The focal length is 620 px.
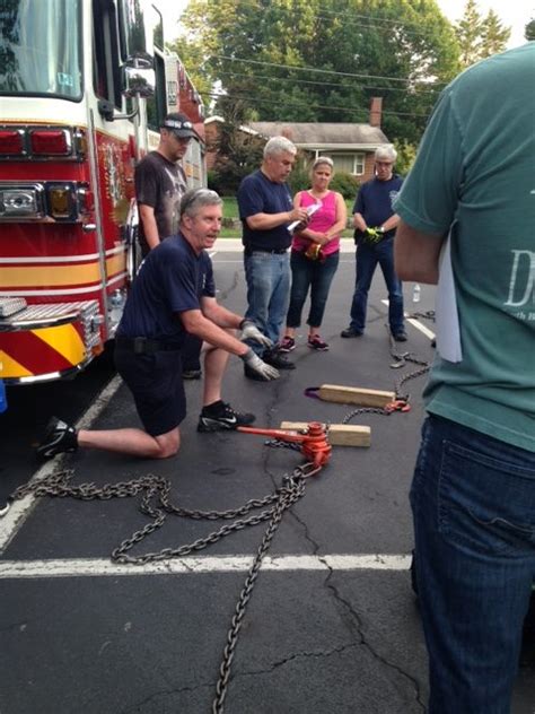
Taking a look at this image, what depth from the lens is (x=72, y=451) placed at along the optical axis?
3969 millimetres

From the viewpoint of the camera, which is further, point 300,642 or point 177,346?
point 177,346

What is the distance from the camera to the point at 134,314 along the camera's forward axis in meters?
3.72

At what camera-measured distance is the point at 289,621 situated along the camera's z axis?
2443mm

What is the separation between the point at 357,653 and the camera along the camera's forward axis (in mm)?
2277

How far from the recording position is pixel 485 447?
1253mm

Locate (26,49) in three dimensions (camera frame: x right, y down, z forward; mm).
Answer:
(-1367, -1745, 3527)

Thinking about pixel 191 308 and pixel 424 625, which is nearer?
pixel 424 625

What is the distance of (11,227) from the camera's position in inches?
142

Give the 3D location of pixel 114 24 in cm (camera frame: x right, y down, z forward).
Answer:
(-97, -210, 392)

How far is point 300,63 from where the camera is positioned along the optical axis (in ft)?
168

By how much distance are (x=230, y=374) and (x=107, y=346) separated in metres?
1.19

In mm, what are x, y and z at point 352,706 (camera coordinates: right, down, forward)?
(281, 1153, 2053)

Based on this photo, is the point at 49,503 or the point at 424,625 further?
the point at 49,503

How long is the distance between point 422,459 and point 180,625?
148 cm

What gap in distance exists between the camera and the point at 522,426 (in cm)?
124

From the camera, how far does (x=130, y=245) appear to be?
4973 mm

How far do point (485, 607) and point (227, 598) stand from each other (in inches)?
59.9

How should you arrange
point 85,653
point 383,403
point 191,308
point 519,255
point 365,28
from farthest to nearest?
point 365,28 > point 383,403 > point 191,308 > point 85,653 > point 519,255

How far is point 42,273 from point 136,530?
1657 millimetres

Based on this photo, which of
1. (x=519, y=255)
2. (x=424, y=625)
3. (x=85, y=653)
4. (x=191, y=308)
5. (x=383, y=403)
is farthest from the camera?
(x=383, y=403)

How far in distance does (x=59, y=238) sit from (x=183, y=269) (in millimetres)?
787

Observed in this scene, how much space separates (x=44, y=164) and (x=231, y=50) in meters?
57.3
